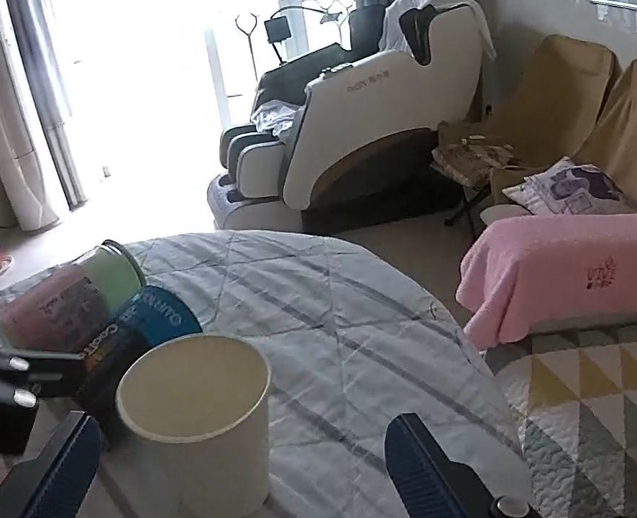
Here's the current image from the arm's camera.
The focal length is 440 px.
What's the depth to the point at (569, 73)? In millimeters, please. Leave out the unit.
1433
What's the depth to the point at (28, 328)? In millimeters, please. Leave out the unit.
280
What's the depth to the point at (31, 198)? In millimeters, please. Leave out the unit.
2231
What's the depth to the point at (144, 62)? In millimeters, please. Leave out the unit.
2679
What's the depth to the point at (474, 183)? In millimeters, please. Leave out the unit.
1455
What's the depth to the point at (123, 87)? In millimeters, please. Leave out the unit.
2737
